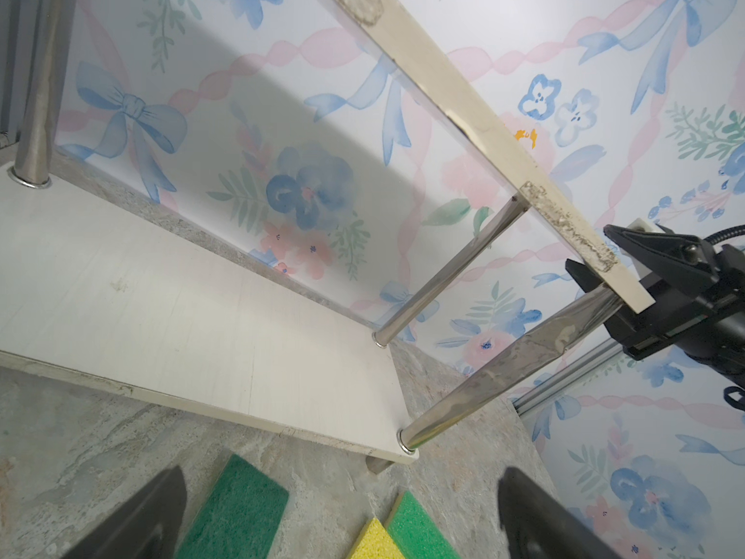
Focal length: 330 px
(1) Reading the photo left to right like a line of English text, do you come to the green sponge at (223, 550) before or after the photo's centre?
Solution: before
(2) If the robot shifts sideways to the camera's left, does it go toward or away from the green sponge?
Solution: toward
